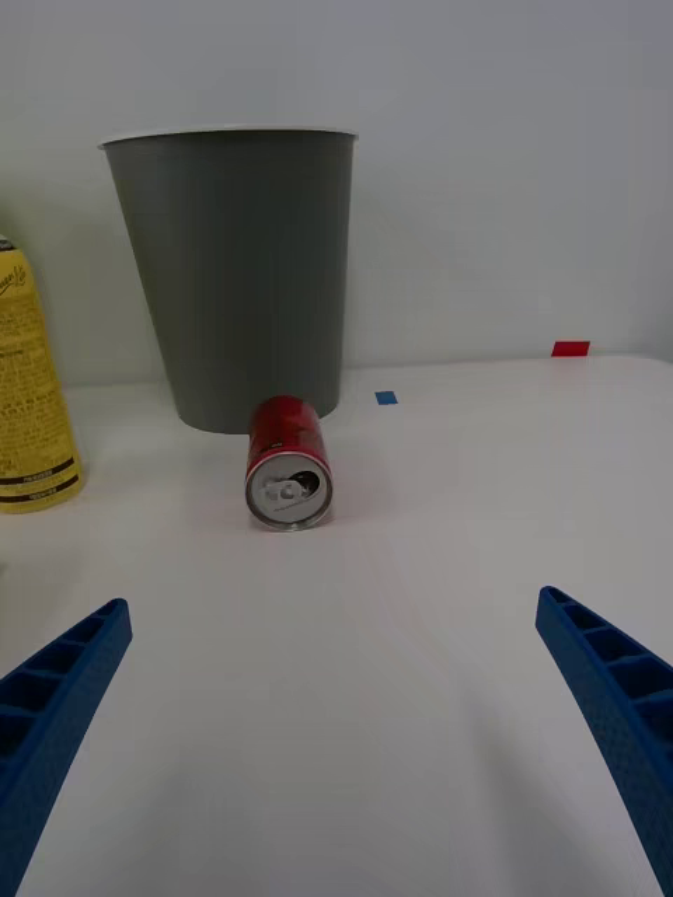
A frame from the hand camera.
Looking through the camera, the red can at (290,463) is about 0.320 m away.
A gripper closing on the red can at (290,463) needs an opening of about 0.048 m.
